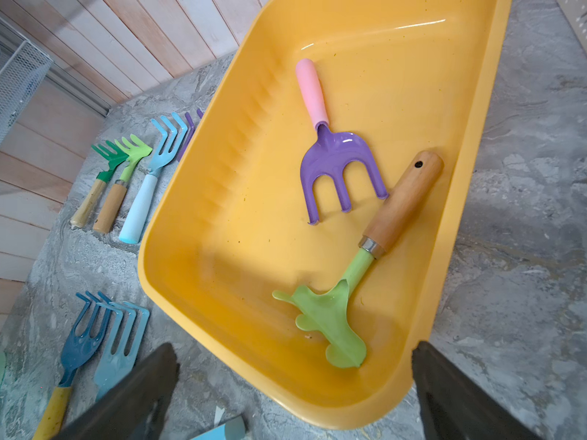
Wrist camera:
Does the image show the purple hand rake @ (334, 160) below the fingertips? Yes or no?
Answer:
No.
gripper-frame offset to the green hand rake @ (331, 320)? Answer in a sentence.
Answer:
Move the gripper 2.5 centimetres right, 6.1 centimetres down and 7.2 centimetres forward.
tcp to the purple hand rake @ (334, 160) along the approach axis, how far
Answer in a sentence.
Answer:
The purple hand rake @ (334, 160) lies ahead of the gripper tips, along the gripper axis, by 17.7 centimetres.
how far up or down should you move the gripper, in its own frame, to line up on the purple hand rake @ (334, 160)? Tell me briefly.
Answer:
Move the gripper 2.7 centimetres up.
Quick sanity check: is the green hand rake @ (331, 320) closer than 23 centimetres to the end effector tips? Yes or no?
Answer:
Yes.
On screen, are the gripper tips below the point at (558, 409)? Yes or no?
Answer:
No.
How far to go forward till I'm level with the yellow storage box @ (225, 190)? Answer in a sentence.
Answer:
Depth-wise, along the approach, the yellow storage box @ (225, 190) lies in front of the fingers by 20.0 centimetres.
